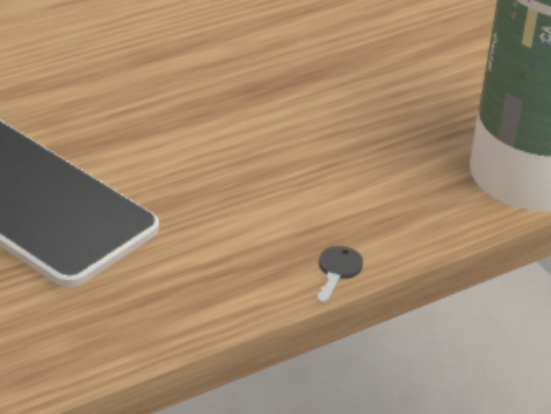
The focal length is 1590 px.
From the viewpoint of this photo, the phone at x=25, y=197 is nine hundred six millimetres away.
Weighing point x=383, y=32 against point x=43, y=222 for camera distance, the nearer is point x=43, y=222.
As the crow flies, point x=383, y=32 to the phone at x=25, y=197 is three hundred two millimetres.
The estimated distance from point x=43, y=222 to point x=492, y=113 is two hundred sixty-four millimetres.
